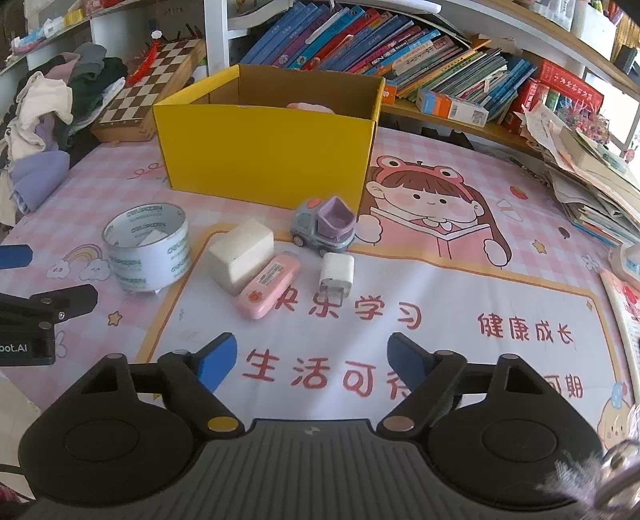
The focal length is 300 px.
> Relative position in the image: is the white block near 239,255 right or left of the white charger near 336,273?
left
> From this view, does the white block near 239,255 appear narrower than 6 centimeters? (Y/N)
Y
